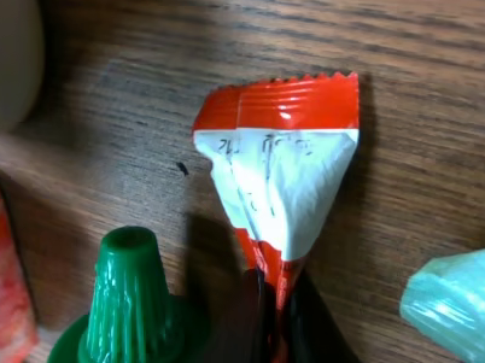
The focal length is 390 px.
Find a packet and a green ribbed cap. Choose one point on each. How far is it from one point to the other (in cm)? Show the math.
Packet: at (276, 127), depth ≈ 7.5 cm
Green ribbed cap: at (140, 327), depth ≈ 8.4 cm
Offset in the image plane ≈ 5.2 cm
Depth offset = 8.4 − 7.5 = 0.9 cm
Distance = √(offset in the image plane² + depth offset²) = √(5.2² + 0.9²) = 5.3 cm
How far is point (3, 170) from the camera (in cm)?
12.0
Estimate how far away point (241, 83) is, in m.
0.081
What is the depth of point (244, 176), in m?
0.076
